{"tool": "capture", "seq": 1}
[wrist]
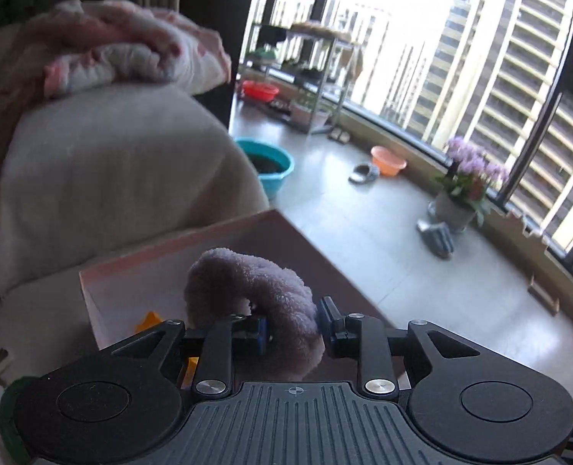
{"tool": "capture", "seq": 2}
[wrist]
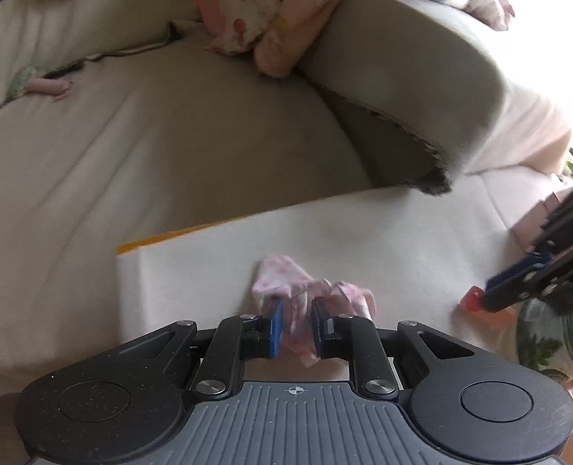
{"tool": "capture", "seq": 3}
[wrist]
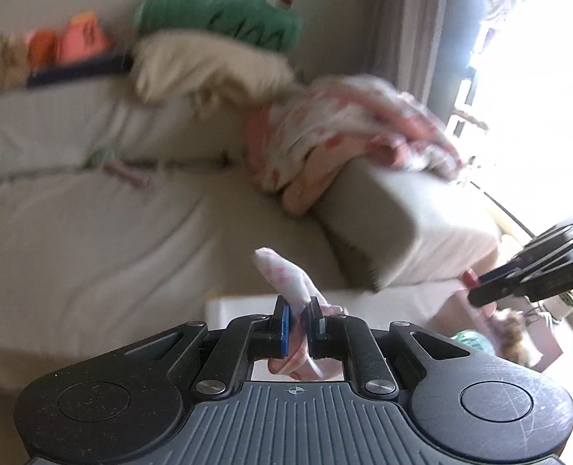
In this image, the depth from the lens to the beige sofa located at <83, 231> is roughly 50 centimetres.
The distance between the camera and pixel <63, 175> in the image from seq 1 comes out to 19 centimetres.
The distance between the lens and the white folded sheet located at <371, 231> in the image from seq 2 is 21 centimetres.
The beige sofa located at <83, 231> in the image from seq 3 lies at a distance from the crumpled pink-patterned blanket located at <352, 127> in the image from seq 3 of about 62 centimetres.
